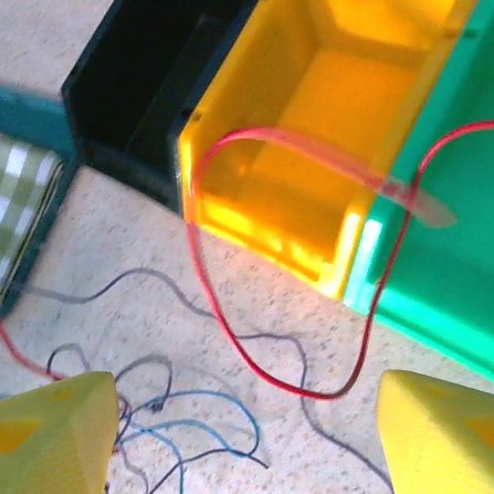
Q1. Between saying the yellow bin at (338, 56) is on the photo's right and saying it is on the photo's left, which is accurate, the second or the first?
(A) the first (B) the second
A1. A

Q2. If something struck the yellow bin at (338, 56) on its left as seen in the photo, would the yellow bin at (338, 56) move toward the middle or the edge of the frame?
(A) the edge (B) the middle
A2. A

